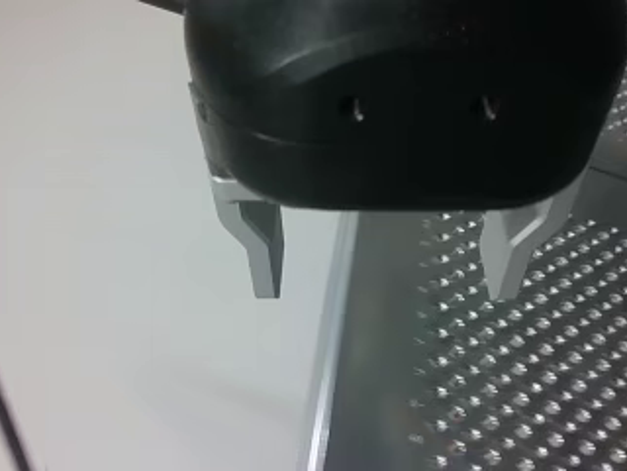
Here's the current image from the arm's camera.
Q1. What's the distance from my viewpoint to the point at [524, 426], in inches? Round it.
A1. Roughly 13 inches.

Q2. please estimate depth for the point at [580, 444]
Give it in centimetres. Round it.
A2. 34 centimetres from the camera.

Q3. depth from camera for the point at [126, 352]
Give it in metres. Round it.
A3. Its depth is about 0.32 metres.

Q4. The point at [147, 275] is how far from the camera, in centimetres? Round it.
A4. Close to 35 centimetres.

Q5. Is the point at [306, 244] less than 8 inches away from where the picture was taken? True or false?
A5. false

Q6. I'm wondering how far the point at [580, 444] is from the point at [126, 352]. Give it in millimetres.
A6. Best guess: 260 millimetres.

